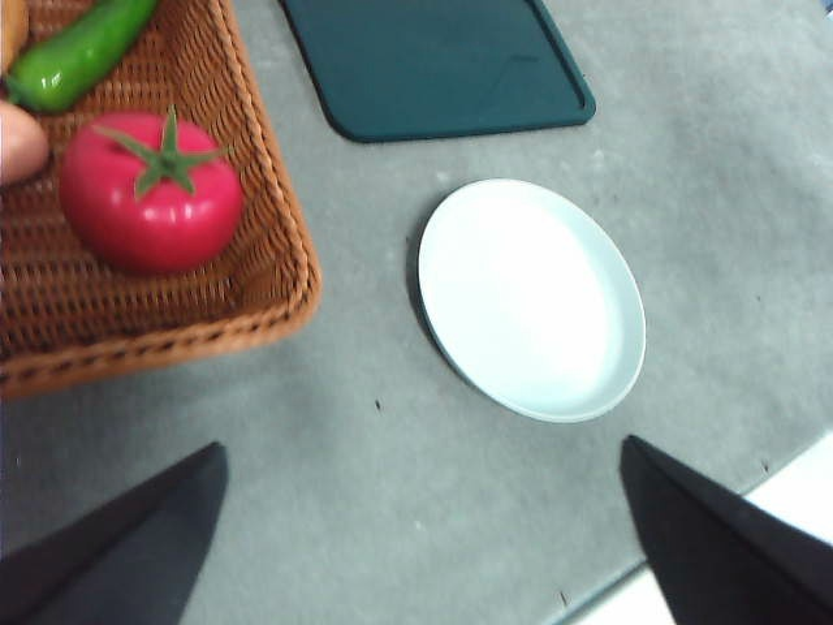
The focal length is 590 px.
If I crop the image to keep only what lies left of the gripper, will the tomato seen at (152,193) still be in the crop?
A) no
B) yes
B)

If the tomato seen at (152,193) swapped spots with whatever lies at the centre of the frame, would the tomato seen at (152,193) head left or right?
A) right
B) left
A)

